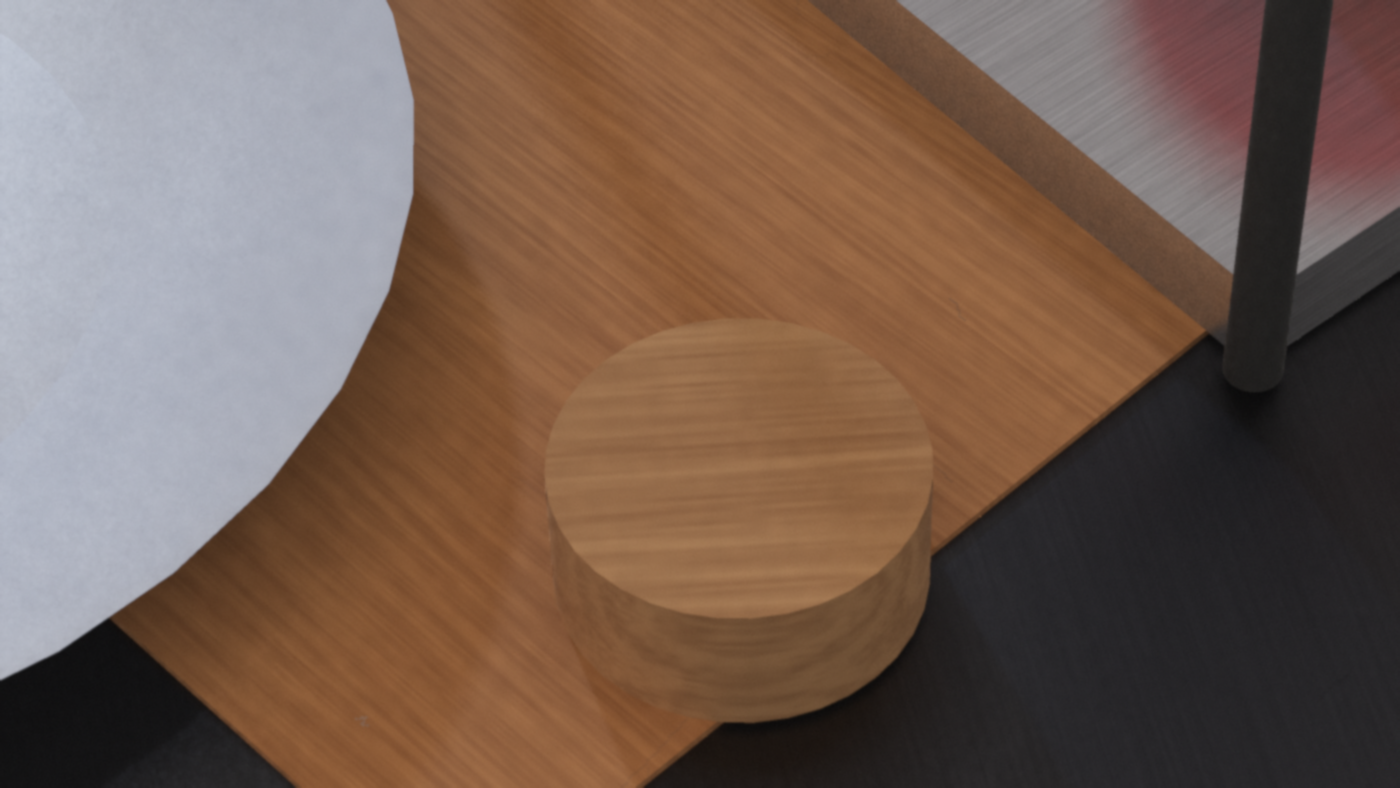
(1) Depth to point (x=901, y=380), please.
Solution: around 54.0 centimetres
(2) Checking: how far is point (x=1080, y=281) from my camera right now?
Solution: around 55.1 centimetres
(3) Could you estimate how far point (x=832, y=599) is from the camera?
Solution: around 48.8 centimetres
